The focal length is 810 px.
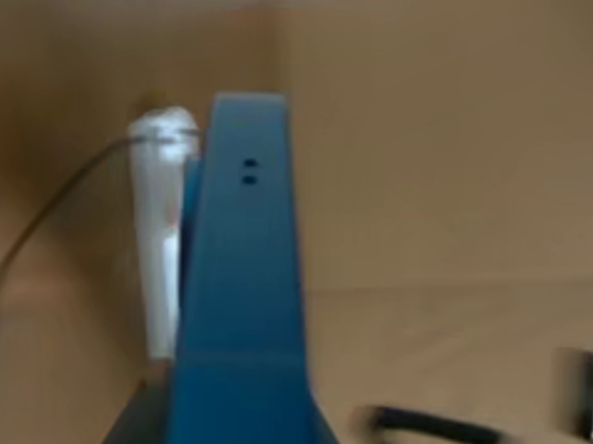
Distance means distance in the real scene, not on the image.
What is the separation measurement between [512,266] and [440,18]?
0.319 metres

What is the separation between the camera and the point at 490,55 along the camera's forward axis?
1001 millimetres

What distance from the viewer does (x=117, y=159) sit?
661 millimetres

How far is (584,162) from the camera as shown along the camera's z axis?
3.185 ft

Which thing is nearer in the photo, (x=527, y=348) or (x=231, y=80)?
(x=231, y=80)

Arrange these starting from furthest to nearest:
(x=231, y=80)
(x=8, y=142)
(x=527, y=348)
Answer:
(x=527, y=348) > (x=231, y=80) > (x=8, y=142)

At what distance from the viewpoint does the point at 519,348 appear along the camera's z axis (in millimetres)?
1001

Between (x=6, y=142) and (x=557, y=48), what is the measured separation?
69.6 cm

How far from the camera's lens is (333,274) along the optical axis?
3.534ft

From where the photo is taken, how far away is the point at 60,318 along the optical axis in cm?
56.8

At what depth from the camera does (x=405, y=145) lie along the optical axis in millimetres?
1041

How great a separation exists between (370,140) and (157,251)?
45.0 cm

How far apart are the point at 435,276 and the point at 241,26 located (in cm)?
39.3

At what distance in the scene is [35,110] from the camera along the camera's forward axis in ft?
1.821

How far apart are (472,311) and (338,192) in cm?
22.3

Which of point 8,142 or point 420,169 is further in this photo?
point 420,169

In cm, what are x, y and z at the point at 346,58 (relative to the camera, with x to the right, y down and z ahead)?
(6.4, -21.8, 106.5)

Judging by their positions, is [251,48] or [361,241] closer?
[251,48]

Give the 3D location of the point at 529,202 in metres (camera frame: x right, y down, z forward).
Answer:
(0.276, -0.026, 0.993)

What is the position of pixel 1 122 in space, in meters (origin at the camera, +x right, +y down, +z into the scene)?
(-0.195, -0.065, 0.514)

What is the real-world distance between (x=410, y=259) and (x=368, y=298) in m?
0.076

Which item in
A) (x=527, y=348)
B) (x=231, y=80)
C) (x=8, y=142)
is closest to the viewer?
(x=8, y=142)

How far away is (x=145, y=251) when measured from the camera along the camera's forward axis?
0.686 meters
